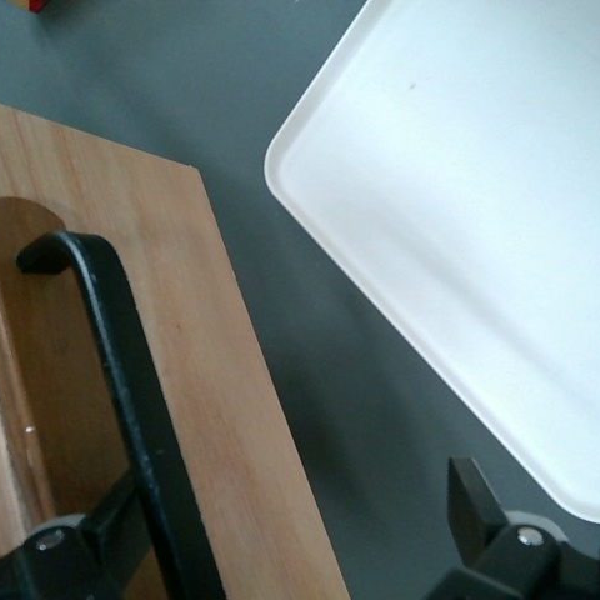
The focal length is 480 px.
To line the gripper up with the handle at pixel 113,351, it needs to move 0.05 m to the left.
